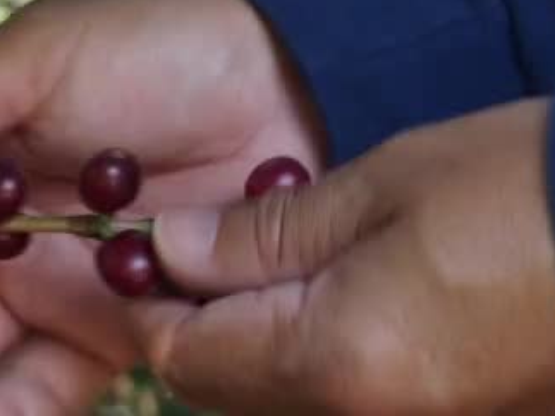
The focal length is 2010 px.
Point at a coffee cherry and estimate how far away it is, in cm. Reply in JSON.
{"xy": [110, 181], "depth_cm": 42.7}
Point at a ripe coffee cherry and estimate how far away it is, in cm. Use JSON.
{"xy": [128, 263], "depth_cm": 42.6}
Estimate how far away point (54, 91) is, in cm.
48.4
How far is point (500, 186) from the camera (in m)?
0.382
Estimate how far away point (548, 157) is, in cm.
38.1
